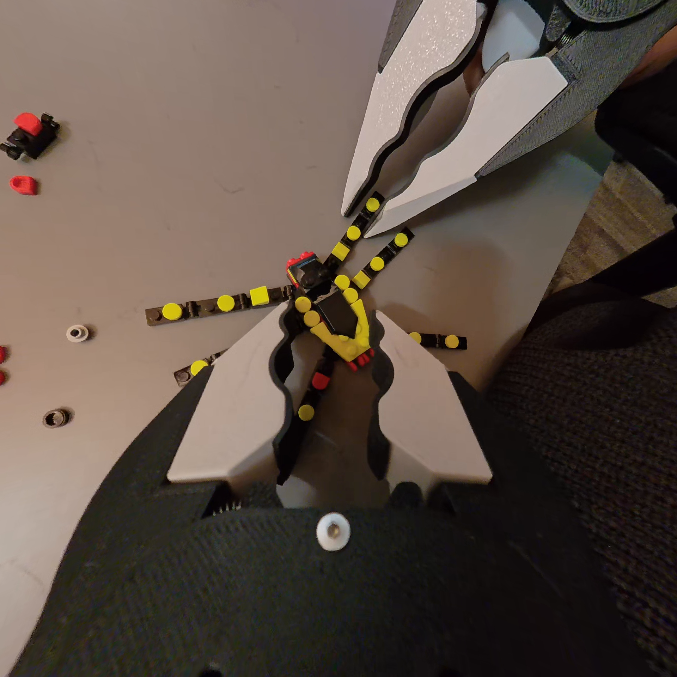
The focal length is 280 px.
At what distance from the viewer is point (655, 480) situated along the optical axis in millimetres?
104

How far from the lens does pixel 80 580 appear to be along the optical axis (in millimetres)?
47

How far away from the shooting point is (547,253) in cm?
21.4

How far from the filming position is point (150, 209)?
0.480 ft

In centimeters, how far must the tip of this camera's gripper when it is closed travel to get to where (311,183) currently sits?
8.4

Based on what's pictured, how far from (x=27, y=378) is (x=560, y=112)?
0.808 ft

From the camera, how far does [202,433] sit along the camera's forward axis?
72 mm

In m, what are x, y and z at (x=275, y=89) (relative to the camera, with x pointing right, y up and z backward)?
(-0.039, 0.154, -0.176)

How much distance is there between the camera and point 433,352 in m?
0.176

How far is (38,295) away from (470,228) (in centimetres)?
24.5

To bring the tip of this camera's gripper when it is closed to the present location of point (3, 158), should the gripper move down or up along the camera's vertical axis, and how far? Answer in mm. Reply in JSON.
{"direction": "up", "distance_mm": 70}

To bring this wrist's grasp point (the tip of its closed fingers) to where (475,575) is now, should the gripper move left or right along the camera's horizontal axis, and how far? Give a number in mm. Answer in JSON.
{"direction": "right", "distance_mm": 22}

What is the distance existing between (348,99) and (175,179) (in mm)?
126

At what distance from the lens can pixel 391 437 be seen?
7.1 centimetres

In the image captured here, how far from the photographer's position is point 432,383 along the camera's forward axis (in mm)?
88

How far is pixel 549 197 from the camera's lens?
22.4cm

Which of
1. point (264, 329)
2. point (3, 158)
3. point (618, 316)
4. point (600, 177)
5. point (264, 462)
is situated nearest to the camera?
point (264, 462)

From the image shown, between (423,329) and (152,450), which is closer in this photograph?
(152,450)

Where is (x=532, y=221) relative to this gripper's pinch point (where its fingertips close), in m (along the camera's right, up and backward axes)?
(0.147, 0.074, -0.062)

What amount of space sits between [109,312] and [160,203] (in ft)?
0.203

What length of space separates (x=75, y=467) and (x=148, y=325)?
6.7cm

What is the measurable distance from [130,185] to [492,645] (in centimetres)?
20.5

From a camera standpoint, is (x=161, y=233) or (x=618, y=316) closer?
(x=161, y=233)

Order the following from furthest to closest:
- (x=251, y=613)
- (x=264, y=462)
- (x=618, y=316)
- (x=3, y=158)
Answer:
(x=618, y=316) > (x=3, y=158) > (x=264, y=462) > (x=251, y=613)

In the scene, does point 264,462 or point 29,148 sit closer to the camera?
point 264,462

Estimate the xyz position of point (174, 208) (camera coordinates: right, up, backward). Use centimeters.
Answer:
(-8.6, 6.9, -14.9)

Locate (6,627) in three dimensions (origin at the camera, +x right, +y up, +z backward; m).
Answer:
(-0.126, -0.110, -0.108)
